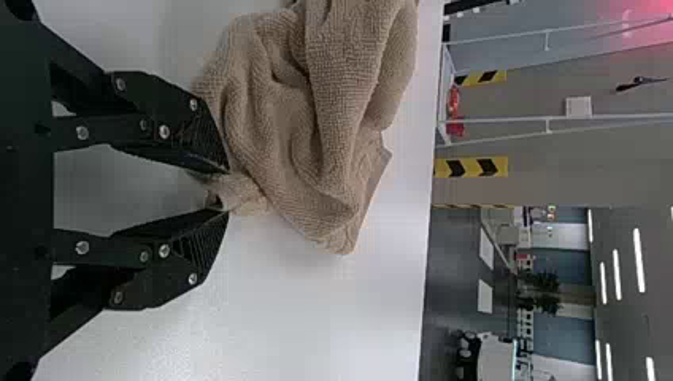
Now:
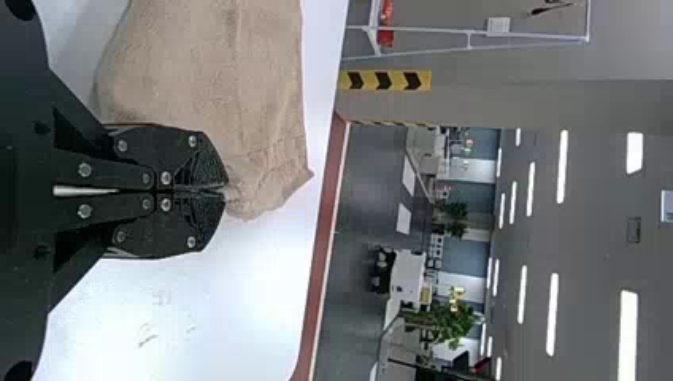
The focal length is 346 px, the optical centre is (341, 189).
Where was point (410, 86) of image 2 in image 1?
[485, 172]
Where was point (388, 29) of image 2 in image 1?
[457, 122]
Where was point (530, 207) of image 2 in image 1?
[643, 281]
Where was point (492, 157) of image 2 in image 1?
[581, 221]
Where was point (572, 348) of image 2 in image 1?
out of view
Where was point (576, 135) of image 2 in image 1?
out of view
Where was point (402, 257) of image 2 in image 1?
[488, 346]
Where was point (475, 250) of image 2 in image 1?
[574, 329]
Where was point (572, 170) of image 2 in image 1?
out of view
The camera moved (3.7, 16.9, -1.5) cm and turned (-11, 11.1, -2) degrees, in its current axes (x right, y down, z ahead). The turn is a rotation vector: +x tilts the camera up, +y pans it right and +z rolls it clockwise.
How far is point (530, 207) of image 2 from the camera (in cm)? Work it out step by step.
Match in image 1: (643, 281)
Lens distortion: small
With the camera's turn undone = (643, 281) rotated by (11, -11.1, 2) degrees = (532, 213)
Parallax in y = 213 - 207 = 6 px, too small to triangulate
Depth ≈ 787.5 cm
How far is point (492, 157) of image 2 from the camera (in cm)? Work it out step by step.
Match in image 1: (581, 221)
Lens distortion: small
With the camera's turn undone = (581, 221) rotated by (11, -11.1, 2) degrees = (492, 161)
Parallax in y = 161 - 157 = 4 px, too small to triangulate
Depth ≈ 1390.3 cm
